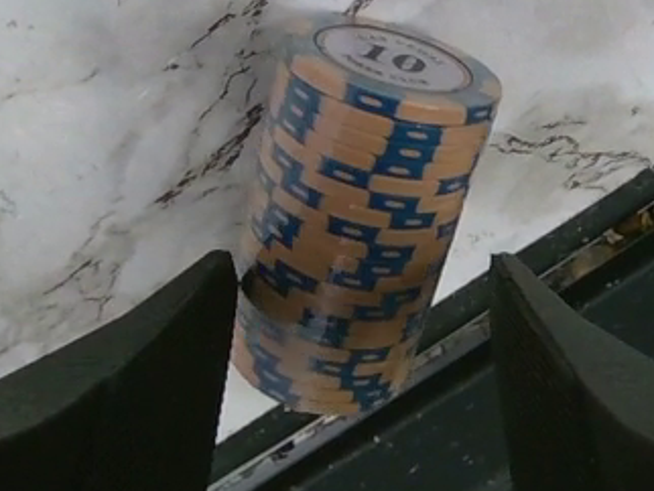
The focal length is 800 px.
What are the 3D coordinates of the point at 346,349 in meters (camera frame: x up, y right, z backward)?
(-0.019, 0.004, -0.148)

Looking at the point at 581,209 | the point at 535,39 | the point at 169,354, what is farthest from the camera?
the point at 581,209

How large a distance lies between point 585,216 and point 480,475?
9.4 centimetres

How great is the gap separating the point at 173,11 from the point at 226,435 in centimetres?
11.4

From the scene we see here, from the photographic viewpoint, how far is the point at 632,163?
185 mm

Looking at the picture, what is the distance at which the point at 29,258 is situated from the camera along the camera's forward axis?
0.173 metres

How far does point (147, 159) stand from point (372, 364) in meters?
0.061

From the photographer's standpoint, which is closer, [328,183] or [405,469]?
[328,183]

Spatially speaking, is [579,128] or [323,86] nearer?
[323,86]

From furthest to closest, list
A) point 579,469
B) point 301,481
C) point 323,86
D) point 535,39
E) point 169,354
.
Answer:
1. point 301,481
2. point 535,39
3. point 323,86
4. point 169,354
5. point 579,469

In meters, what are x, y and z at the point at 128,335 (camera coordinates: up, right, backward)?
(-0.011, -0.025, -0.106)

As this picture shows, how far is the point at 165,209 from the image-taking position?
172 mm

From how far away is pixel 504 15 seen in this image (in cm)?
15.7

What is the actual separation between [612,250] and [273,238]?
10.8 cm

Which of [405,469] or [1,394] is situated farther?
[405,469]

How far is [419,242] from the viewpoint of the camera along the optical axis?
140 millimetres

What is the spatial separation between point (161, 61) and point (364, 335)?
6.4 cm

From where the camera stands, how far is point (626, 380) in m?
0.087

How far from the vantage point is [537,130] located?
0.576 ft

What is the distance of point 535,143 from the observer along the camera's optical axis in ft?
0.582

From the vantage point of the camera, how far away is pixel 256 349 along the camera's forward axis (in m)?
0.156

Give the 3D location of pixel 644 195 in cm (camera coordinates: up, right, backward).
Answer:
(1.3, 8.2, -19.8)

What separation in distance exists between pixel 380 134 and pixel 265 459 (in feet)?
0.431
